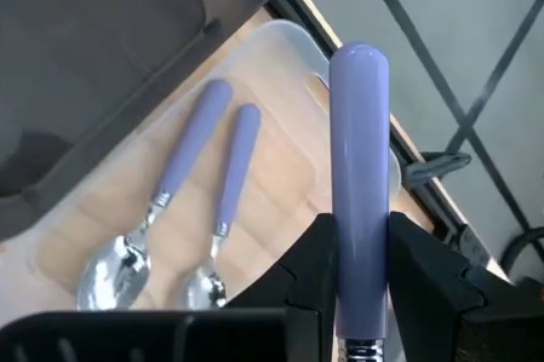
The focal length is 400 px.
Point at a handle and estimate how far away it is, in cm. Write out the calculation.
Pixel: (217, 93)
Endpoints: (165, 198), (223, 81)
Size in pixels = √((223 − 165)² + (198 − 81)²) = 131 px
True size ≈ 8.8 cm
Depth = focal length × true size / size in pixels = 400 × 8.8 / 131 = 26.9 cm
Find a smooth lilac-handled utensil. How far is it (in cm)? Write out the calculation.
Pixel: (360, 62)
Endpoints: (333, 209), (388, 208)
Size in pixels = √((388 − 333)² + (209 − 208)²) = 55 px
True size ≈ 1.4 cm
Depth = focal length × true size / size in pixels = 400 × 1.4 / 55 = 10.2 cm
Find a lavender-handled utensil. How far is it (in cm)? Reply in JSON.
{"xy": [115, 277], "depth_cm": 22.8}
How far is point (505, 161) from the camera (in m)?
2.066
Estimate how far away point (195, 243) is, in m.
0.263
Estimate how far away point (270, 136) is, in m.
0.298
